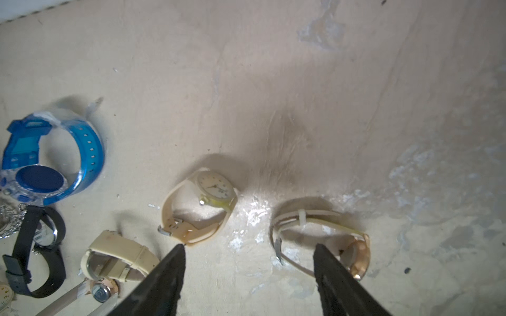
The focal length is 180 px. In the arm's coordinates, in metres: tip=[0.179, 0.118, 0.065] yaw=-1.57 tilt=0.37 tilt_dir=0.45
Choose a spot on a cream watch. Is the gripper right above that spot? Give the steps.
Cream watch: pixel (213, 189)
Where the gripper would land: (262, 211)
Error right in the picture ≈ -0.035 m
Error up in the picture ≈ 0.023 m
Picture right, in the arm's axes = (cos(yaw), sin(yaw)) = (cos(-1.57), sin(-1.57)) = (0.001, -1.000)
Picture up, in the arm's axes = (-sin(yaw), cos(yaw)) = (1.000, 0.001)
Move = error right * picture right + error up * picture up = -0.035 * (0.001, -1.000) + 0.023 * (1.000, 0.001) = (0.023, 0.035) m
Target = tip + move = (0.179, 0.118) + (0.023, 0.035) = (0.202, 0.153) m
Length of the move = sqrt(0.023^2 + 0.035^2) = 0.042 m
Lined up (within 0.02 m)? 0.042 >= 0.02, so no
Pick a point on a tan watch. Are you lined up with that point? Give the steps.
Tan watch: pixel (355, 256)
Where the gripper would land: (262, 211)
Error right in the picture ≈ 0.071 m
Error up in the picture ≈ -0.021 m
Picture right, in the arm's axes = (cos(yaw), sin(yaw)) = (cos(-1.57), sin(-1.57)) = (0.001, -1.000)
Picture up, in the arm's axes = (-sin(yaw), cos(yaw)) = (1.000, 0.001)
Move = error right * picture right + error up * picture up = 0.071 * (0.001, -1.000) + (-0.021) * (1.000, 0.001) = (-0.021, -0.071) m
Target = tip + move = (0.179, 0.118) + (-0.021, -0.071) = (0.158, 0.047) m
Length of the move = sqrt((-0.021)^2 + (-0.071)^2) = 0.074 m
Lined up (within 0.02 m)? 0.074 >= 0.02, so no
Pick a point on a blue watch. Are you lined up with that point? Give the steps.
Blue watch: pixel (50, 186)
Where the gripper would land: (262, 211)
Error right in the picture ≈ -0.193 m
Error up in the picture ≈ 0.016 m
Picture right, in the arm's axes = (cos(yaw), sin(yaw)) = (cos(-1.57), sin(-1.57)) = (0.001, -1.000)
Picture up, in the arm's axes = (-sin(yaw), cos(yaw)) = (1.000, 0.001)
Move = error right * picture right + error up * picture up = -0.193 * (0.001, -1.000) + 0.016 * (1.000, 0.001) = (0.016, 0.193) m
Target = tip + move = (0.179, 0.118) + (0.016, 0.193) = (0.195, 0.311) m
Length of the move = sqrt(0.016^2 + 0.193^2) = 0.194 m
Lined up (within 0.02 m)? 0.194 >= 0.02, so no
